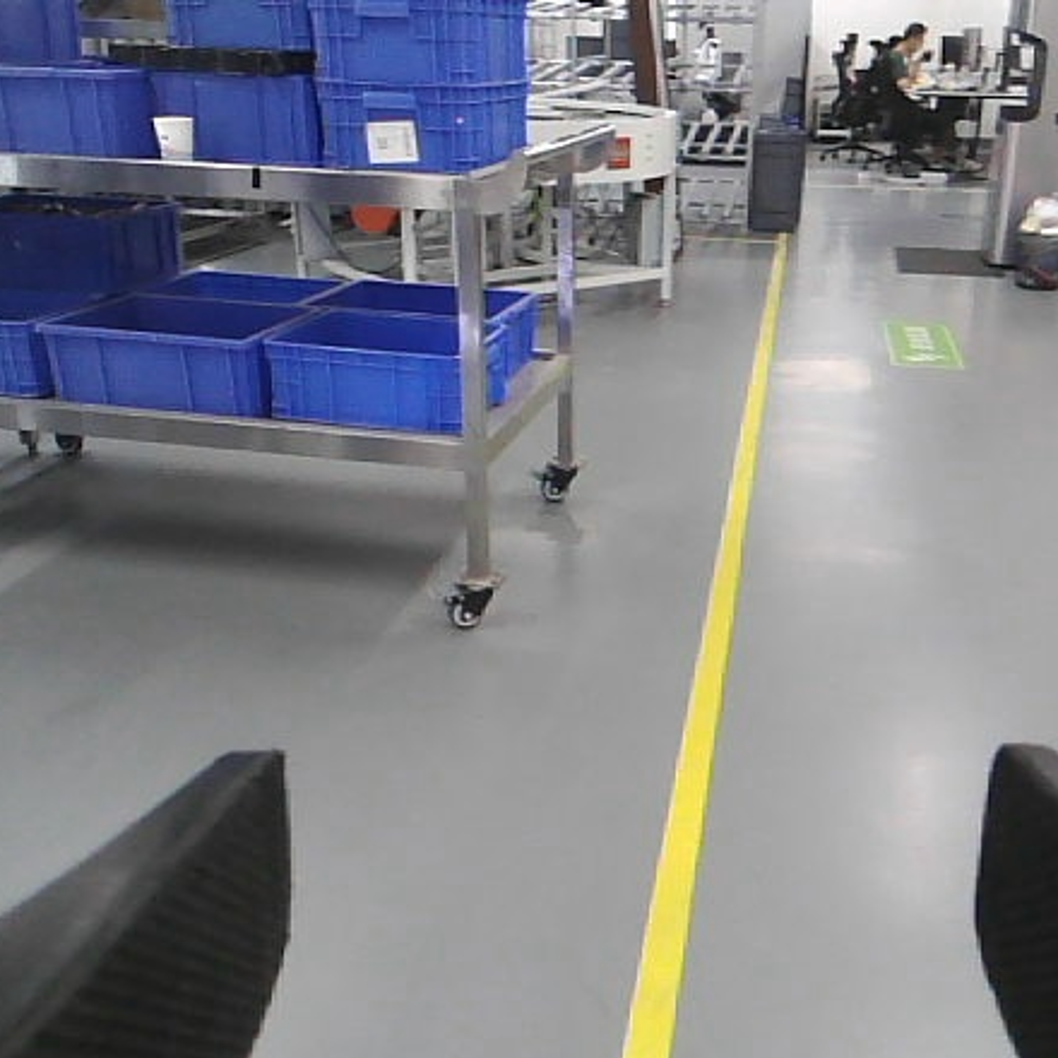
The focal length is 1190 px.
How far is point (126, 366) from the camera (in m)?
2.393
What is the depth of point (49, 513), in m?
2.905
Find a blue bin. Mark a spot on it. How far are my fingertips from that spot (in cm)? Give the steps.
Where the fingertips would meet: at (638, 836), depth ≈ 12.0 cm
Blue bin: at (181, 354), depth ≈ 235.8 cm
Forward = object depth - fingertip depth = 235.8 - 12.0 = 223.8 cm
Right of the fingertips ≈ -89.9 cm
Down from the fingertips ≈ -39.5 cm
Straight-line distance = √(forward² + right² + down²) = √(223.8² + (-89.9)² + (-39.5)²) = 244.4 cm
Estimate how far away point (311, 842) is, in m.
1.789
